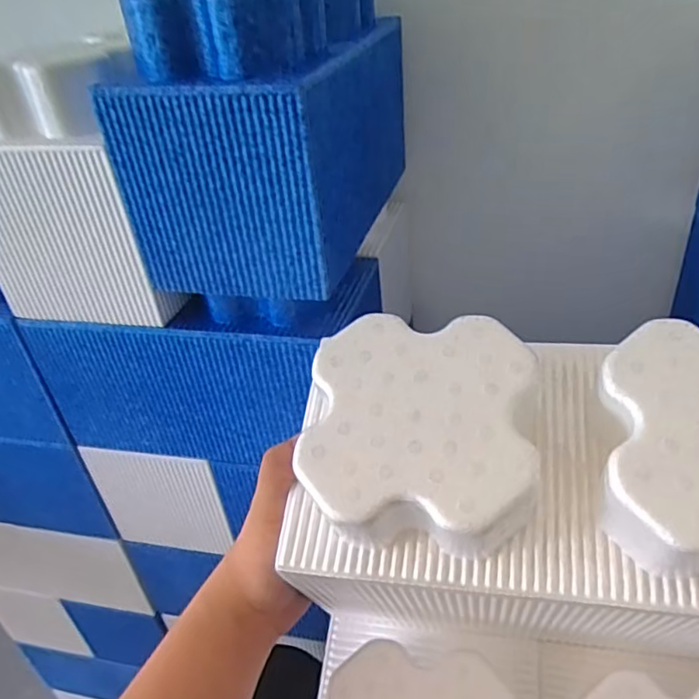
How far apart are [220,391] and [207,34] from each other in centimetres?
28.1

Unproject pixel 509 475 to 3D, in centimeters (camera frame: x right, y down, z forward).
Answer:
(7.4, 5.8, 26.8)

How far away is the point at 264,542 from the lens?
1.121ft

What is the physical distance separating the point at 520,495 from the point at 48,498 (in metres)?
0.62

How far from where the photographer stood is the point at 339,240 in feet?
1.52

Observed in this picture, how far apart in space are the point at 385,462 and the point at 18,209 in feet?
1.26

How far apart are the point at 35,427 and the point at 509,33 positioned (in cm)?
63.8

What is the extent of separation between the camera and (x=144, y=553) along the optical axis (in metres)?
0.74

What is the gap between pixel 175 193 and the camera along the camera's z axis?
43.9cm

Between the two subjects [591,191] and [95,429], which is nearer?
[95,429]

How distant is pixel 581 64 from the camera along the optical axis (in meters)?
0.62

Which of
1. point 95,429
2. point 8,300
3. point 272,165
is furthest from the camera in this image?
point 95,429

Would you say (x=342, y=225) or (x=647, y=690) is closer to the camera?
(x=647, y=690)

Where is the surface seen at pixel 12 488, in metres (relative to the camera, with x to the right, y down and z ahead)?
(-0.391, 0.163, 0.710)

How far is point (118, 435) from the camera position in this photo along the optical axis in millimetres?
611

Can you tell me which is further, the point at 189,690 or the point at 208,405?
the point at 208,405

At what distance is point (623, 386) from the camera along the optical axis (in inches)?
11.09

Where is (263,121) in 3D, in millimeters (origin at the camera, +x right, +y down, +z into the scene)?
(-54, -144, 388)

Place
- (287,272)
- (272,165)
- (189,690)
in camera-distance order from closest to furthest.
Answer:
(189,690) → (272,165) → (287,272)

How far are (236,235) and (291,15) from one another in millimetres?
147

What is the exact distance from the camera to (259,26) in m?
0.38

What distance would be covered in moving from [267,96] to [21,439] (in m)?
0.48

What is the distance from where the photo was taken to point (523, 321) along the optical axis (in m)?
0.75
